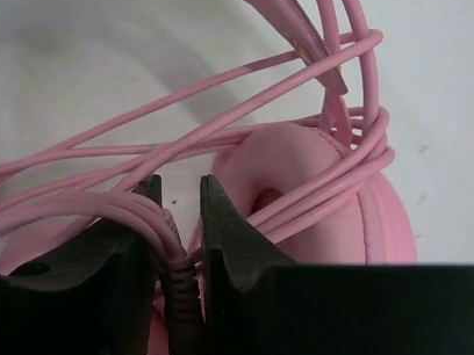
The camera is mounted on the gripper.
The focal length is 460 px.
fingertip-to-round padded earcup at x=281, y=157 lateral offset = 0.039 m to the right
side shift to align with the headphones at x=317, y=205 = 0.044 m to the right
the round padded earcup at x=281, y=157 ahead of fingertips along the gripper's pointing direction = 0.026 m
